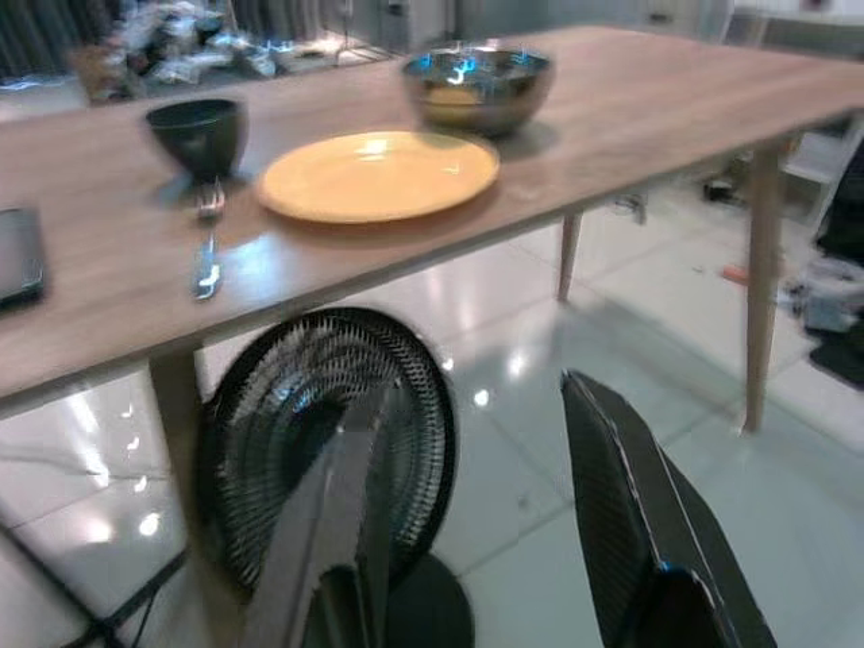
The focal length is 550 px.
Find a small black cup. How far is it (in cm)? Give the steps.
Pixel: (197, 134)
Edges: (164, 147), (246, 137)
Size in the image = √((246 − 164)² + (147 − 137)²) = 83 px
Real size ≈ 6.9 cm
Distance = focal length × real size / size in the image = 550 × 6.9 / 83 = 45.7 cm
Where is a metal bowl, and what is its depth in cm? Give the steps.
Pixel: (477, 84)
Edges: (403, 76), (544, 99)
Size in the image = √((544 − 403)² + (99 − 76)²) = 143 px
Real size ≈ 14.1 cm
Distance = focal length × real size / size in the image = 550 × 14.1 / 143 = 54.2 cm
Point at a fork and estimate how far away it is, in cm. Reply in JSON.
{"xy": [205, 255], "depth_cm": 38.8}
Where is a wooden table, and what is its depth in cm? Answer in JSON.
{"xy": [608, 123], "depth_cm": 58.4}
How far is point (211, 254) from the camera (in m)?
0.390
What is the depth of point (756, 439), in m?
1.044
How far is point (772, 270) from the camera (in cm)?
85.2
